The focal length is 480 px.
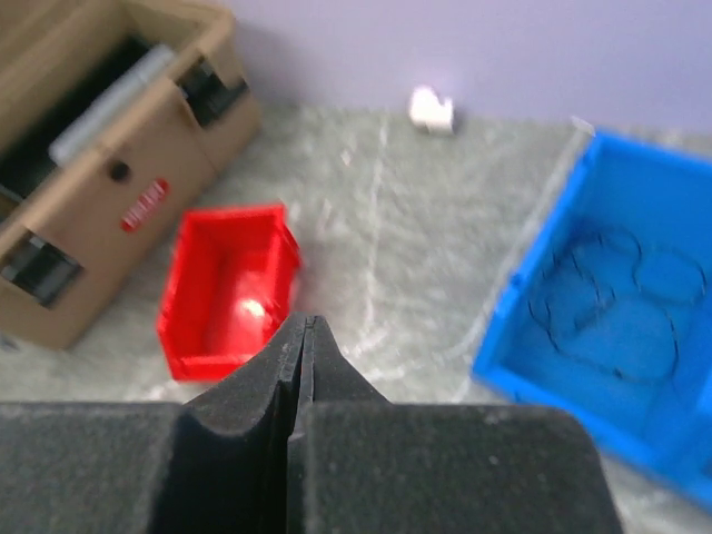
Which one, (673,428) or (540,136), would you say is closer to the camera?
(673,428)

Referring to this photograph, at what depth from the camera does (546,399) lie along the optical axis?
39.7 cm

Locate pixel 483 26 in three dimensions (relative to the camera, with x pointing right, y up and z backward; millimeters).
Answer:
(136, 260, -526)

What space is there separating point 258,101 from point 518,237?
1.410 feet

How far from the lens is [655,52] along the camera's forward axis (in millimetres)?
498

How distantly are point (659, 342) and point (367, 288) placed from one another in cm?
27.8

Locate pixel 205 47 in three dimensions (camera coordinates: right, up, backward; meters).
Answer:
(-0.166, 0.241, -0.516)

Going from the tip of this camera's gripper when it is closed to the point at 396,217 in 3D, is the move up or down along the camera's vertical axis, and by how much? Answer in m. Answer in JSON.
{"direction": "up", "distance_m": 0.076}

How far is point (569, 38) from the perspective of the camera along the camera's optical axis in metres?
0.51

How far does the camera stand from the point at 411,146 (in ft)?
2.04

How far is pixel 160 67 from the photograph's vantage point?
572mm

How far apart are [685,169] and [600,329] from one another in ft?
0.51

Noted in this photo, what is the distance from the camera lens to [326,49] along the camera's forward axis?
61.3 cm

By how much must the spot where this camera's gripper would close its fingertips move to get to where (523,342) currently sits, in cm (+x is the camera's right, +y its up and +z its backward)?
(17.6, -5.4, -32.6)

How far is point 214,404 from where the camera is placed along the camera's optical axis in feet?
0.25

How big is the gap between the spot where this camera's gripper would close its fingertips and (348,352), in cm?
36.4

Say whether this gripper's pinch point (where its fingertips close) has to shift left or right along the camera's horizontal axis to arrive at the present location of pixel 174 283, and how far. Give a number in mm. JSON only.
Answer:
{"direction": "left", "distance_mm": 174}

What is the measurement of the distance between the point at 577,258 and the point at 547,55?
22.3 centimetres

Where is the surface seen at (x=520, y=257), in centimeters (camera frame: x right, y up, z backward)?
(17.2, 1.0, -52.2)

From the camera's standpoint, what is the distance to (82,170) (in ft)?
1.50

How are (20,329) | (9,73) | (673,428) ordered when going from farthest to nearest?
(9,73) > (20,329) > (673,428)

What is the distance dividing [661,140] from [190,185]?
1.844 feet

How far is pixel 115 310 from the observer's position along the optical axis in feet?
1.91

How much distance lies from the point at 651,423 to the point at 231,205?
50.7 centimetres

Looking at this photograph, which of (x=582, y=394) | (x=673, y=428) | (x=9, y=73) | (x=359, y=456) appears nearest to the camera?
(x=359, y=456)

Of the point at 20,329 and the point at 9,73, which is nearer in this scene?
the point at 20,329
